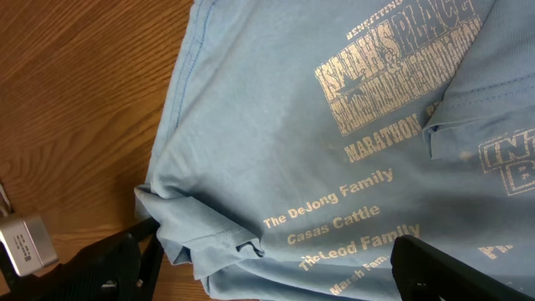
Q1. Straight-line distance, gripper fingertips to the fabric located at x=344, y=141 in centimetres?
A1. 11.8

